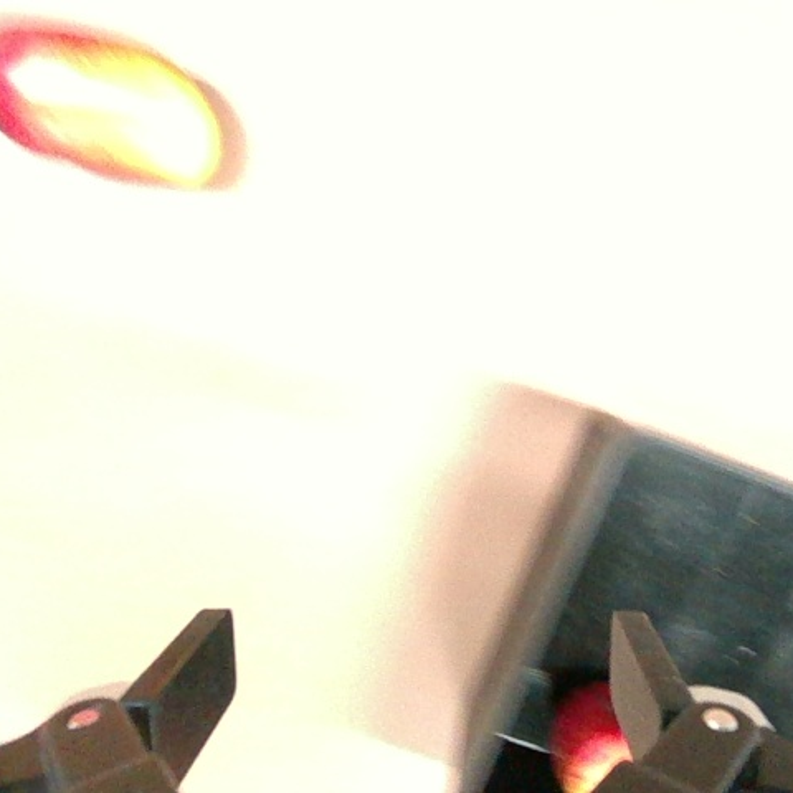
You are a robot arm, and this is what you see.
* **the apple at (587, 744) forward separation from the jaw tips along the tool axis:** 0.172 m
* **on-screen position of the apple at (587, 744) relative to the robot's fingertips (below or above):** below
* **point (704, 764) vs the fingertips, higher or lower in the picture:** lower
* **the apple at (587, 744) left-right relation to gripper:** right
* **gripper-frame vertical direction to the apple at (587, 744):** down
